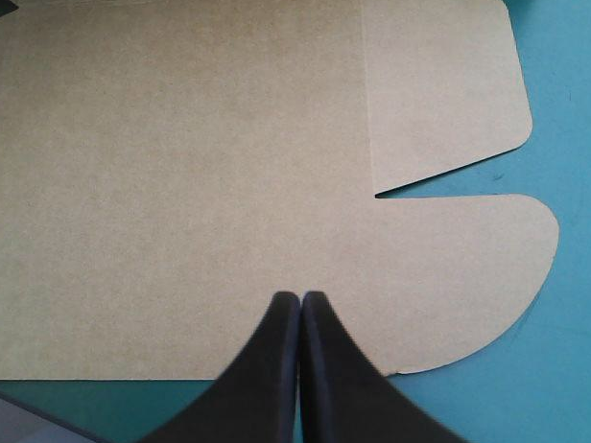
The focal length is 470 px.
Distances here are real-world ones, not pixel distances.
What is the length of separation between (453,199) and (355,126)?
7.4 cm

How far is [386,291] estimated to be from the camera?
25.4 cm

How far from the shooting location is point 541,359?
0.776 ft

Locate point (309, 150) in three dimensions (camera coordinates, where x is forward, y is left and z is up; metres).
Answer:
(0.291, -0.009, 0.044)

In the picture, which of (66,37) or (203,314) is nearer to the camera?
(203,314)

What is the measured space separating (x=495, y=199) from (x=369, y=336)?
0.340 ft

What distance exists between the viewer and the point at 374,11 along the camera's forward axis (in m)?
0.323

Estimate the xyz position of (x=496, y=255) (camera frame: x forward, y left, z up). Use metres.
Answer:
(0.255, -0.107, -0.018)

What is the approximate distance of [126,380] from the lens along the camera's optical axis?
0.254 metres

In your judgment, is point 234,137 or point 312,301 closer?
point 312,301

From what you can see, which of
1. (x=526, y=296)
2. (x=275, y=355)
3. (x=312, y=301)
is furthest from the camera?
(x=526, y=296)

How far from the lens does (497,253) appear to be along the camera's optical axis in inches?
10.07

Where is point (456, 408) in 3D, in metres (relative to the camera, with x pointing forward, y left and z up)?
(0.233, -0.077, -0.089)

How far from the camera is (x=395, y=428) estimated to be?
6.7cm

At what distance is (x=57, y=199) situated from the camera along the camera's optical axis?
0.967 feet

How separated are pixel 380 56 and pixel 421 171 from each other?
0.088m

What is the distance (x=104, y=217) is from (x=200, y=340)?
0.321 ft

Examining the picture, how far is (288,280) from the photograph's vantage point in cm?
26.2

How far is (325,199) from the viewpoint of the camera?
0.911 ft

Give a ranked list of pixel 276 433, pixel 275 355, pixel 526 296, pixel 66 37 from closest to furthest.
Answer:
pixel 276 433 < pixel 275 355 < pixel 526 296 < pixel 66 37

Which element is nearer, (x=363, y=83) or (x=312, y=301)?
(x=312, y=301)

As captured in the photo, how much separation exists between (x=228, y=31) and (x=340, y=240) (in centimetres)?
17.3

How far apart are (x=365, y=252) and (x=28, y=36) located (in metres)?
0.292
